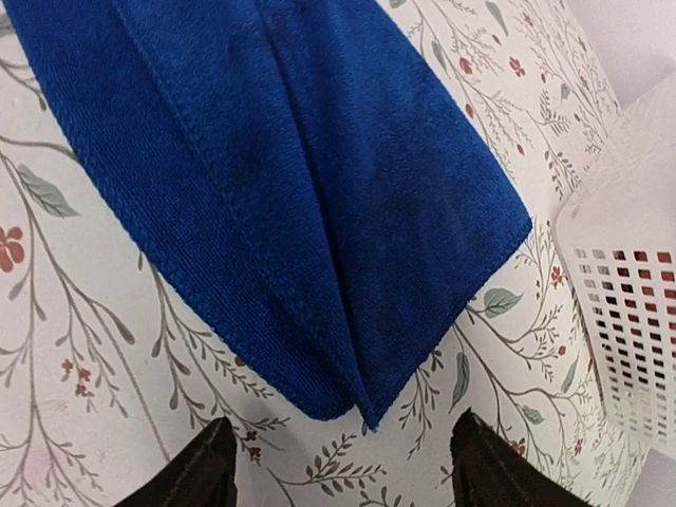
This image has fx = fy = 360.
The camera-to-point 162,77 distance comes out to one hundred two millimetres.
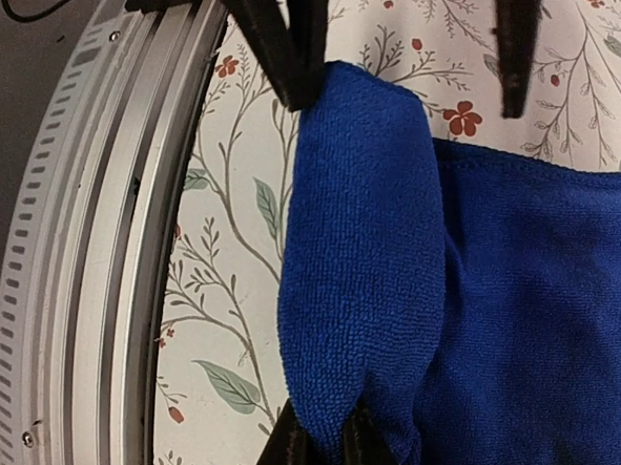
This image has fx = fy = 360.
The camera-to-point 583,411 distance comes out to one hundred two millimetres.
